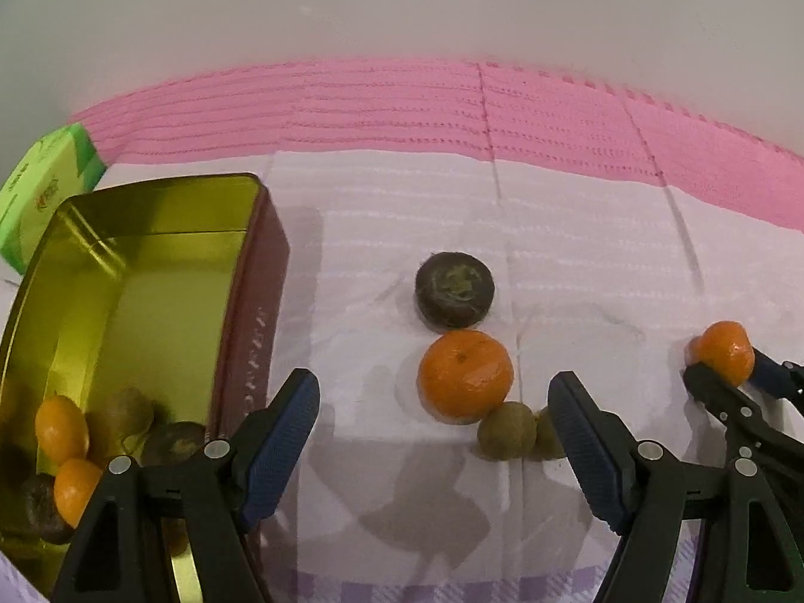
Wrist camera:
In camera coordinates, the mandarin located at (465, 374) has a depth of 13.9 centimetres.
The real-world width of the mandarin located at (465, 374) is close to 3.8 centimetres.
